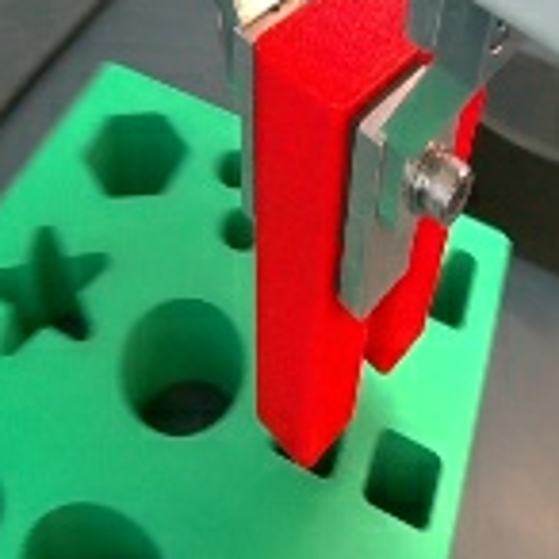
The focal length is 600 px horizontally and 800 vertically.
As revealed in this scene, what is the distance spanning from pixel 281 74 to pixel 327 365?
6.1 centimetres

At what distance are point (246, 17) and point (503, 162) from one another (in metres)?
0.244

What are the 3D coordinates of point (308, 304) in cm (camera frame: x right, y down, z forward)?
(0.7, 0.5, 14.4)

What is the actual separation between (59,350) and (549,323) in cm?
26.1

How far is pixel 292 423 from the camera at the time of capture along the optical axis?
6.76 inches

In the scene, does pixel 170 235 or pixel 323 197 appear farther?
pixel 170 235

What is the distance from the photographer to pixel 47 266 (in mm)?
292

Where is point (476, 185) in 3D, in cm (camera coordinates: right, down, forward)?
(11.3, -4.0, 34.9)

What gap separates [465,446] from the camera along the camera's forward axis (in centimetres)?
24.0

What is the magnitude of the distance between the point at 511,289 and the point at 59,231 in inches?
9.77

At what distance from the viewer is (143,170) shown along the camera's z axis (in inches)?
13.66

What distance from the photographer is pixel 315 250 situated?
0.439 ft

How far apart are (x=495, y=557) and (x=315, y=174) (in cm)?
20.5

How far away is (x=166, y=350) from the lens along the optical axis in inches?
11.19

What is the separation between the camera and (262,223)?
5.66 inches

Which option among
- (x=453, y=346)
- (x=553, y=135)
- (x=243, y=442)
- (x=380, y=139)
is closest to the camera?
(x=380, y=139)

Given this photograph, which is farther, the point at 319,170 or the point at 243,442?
the point at 243,442

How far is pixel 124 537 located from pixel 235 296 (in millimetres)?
91

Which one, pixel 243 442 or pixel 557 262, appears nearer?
pixel 243 442

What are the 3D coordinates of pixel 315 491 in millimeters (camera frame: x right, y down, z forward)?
(14, 61, 225)

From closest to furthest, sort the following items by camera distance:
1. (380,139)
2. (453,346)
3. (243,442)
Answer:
(380,139)
(243,442)
(453,346)

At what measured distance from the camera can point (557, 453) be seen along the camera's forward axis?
297 mm

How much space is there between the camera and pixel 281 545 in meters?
0.214
